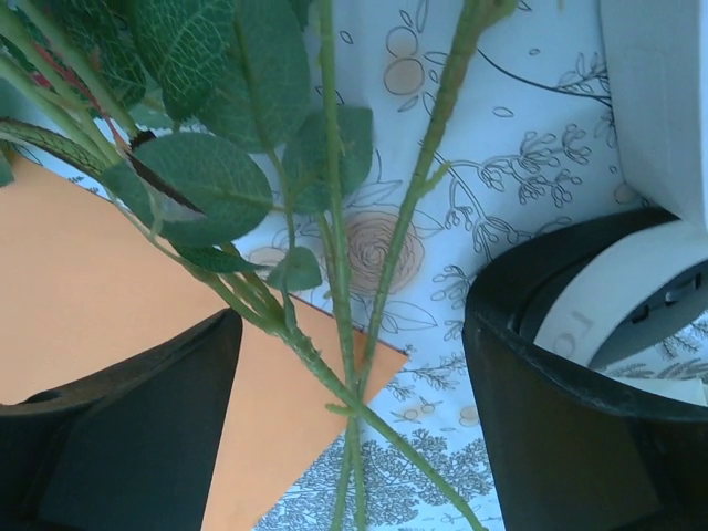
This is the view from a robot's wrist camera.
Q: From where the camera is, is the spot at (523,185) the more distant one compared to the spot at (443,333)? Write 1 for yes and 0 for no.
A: 0
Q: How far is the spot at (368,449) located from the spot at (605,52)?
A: 0.202 m
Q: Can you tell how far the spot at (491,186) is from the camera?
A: 0.158 m
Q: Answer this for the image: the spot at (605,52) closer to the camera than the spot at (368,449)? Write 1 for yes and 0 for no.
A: 1
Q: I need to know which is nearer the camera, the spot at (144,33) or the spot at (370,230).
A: The spot at (144,33)
